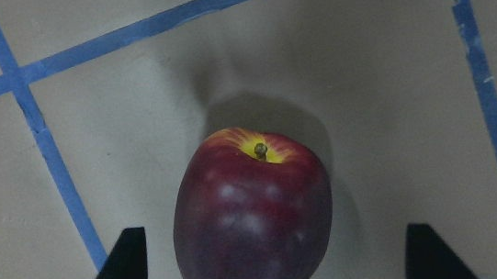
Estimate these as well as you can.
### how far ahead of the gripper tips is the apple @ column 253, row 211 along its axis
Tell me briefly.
0.7 inches ahead.

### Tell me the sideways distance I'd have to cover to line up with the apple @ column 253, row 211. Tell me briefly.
Just about 0.3 inches to the left.

